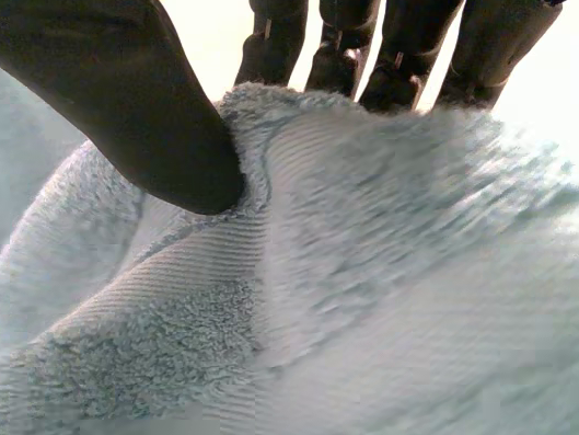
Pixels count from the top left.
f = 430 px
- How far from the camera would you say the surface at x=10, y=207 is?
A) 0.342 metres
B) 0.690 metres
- B)
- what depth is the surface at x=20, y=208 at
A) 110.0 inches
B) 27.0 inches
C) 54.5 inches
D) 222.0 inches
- B)
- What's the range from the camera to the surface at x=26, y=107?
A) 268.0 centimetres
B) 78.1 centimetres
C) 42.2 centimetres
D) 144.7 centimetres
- B)
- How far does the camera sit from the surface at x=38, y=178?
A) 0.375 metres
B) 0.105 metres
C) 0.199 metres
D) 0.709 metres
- D)
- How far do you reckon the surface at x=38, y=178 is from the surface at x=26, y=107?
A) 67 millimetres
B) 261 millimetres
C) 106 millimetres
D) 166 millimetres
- D)
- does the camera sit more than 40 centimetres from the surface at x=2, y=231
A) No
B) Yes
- B)
